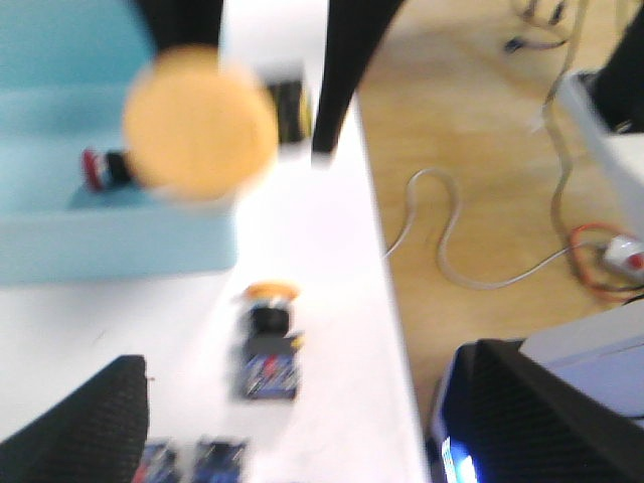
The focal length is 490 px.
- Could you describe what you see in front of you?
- Black gripper fingers and a blurry round orange object appear above a white table with a light blue container and some small dark items, with cables on a wooden floor beside it.
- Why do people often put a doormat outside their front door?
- So that visitors can wipe dirt off their shoes before coming inside.
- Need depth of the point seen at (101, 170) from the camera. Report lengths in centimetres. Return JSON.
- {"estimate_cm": 41.3}
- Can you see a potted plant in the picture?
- No
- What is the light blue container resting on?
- A white tabletop
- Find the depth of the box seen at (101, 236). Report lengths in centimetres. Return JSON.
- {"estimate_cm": 31.3}
